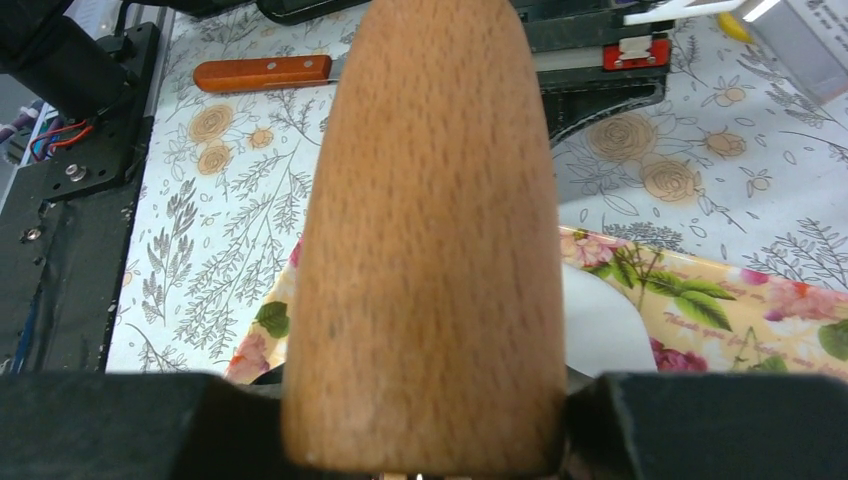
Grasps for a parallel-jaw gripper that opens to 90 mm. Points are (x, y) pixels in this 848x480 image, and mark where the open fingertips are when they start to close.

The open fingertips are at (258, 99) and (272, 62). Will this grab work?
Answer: Yes

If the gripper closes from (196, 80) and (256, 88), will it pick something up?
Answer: No

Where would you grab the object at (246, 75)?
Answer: [[239, 113], [252, 54]]

